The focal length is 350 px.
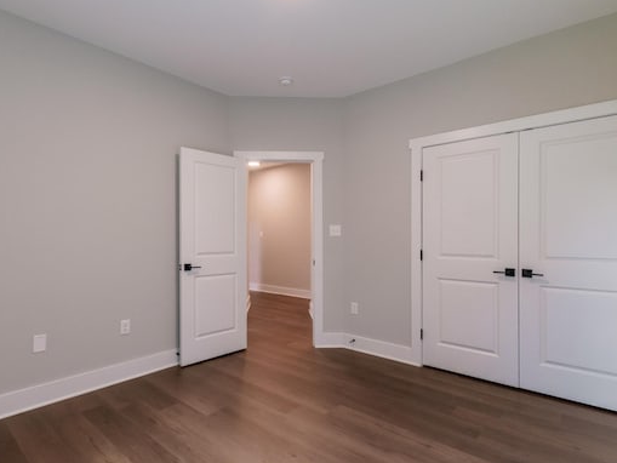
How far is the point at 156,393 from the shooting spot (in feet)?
8.85

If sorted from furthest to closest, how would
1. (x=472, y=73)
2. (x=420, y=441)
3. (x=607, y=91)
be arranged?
(x=472, y=73)
(x=607, y=91)
(x=420, y=441)

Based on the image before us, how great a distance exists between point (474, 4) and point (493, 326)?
97.1 inches

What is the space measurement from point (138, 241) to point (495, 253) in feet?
10.2

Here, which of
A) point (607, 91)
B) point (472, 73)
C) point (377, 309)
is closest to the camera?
point (607, 91)

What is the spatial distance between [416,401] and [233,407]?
135 centimetres

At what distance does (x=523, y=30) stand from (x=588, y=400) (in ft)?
9.15

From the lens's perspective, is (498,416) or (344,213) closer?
(498,416)

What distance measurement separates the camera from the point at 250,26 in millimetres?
2536

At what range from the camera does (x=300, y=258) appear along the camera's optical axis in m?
6.88

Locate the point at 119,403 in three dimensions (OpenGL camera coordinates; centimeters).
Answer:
(-141, -127, -253)

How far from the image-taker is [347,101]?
3.88 m

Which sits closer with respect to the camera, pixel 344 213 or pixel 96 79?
pixel 96 79

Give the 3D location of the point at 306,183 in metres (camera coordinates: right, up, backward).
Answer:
(-0.06, 0.94, -6.80)

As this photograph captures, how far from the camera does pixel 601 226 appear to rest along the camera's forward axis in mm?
2542

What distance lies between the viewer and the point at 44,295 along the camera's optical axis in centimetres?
250

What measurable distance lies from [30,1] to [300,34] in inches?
72.4

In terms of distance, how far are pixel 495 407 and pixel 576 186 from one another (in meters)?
1.73

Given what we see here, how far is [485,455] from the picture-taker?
78.4 inches

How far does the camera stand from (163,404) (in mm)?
2517

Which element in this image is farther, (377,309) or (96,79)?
(377,309)

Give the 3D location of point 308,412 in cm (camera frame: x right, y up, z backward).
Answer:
(0, -126, -242)

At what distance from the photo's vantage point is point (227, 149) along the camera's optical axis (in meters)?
3.84
